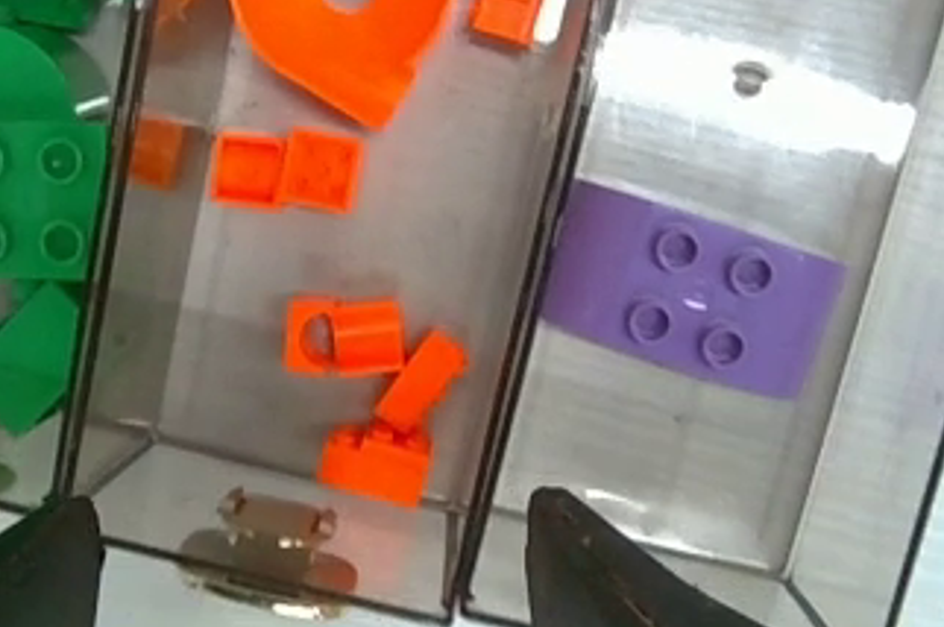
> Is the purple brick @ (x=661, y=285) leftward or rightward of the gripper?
Right, judging by the image.
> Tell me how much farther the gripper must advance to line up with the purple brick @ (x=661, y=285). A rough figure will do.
That'd be 0.09 metres.
